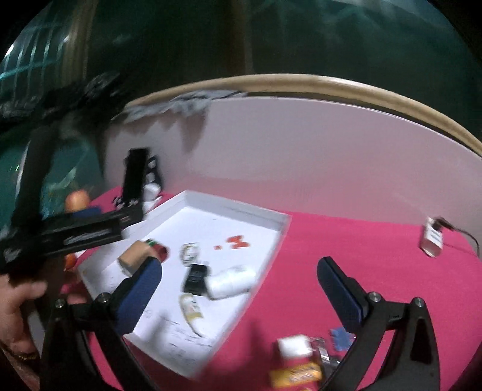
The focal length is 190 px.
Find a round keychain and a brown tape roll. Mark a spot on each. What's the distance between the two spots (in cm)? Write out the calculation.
Round keychain: pixel (189, 252), depth ≈ 28.9 cm
Brown tape roll: pixel (134, 255), depth ≈ 23.6 cm
Offset in the image plane ≈ 7.5 cm
Depth offset = 28.9 − 23.6 = 5.3 cm
Distance = √(offset in the image plane² + depth offset²) = √(7.5² + 5.3²) = 9.2 cm
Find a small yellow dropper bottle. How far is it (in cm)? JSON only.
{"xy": [191, 310], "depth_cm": 19.5}
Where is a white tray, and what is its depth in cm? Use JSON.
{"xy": [235, 207], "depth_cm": 38.7}
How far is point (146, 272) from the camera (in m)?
0.088
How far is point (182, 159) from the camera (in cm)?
44.9
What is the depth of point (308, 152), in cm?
35.2
